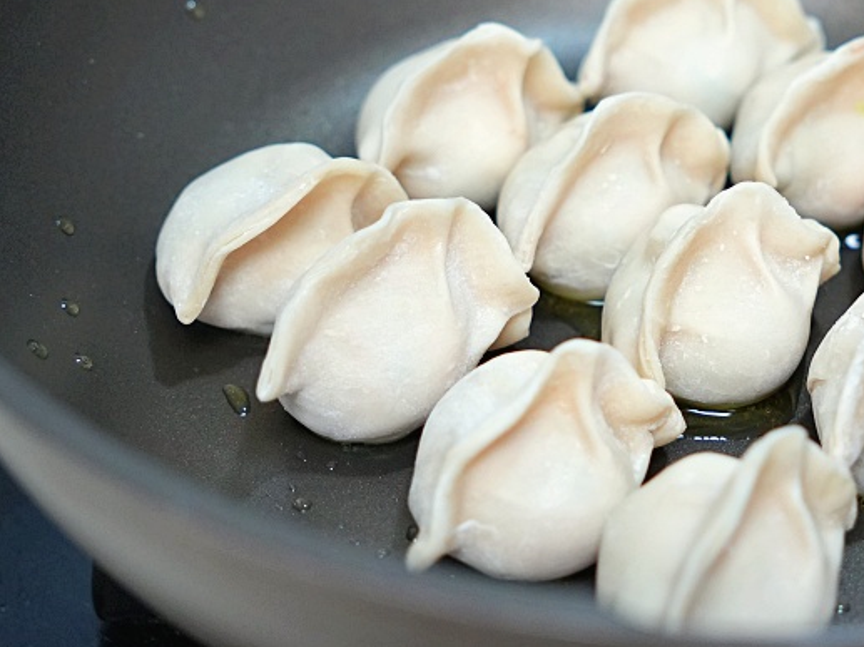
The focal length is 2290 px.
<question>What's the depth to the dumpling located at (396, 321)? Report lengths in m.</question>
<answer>0.393</answer>
